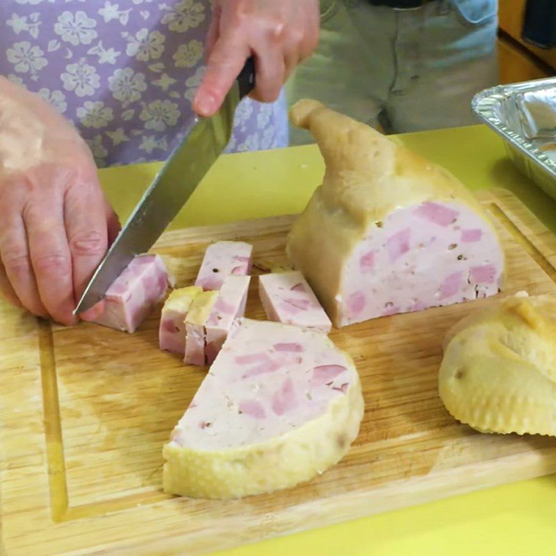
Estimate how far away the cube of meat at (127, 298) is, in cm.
97.7
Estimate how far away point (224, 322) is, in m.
0.945
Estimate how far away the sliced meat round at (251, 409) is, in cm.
87.0
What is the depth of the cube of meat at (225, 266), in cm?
100.8
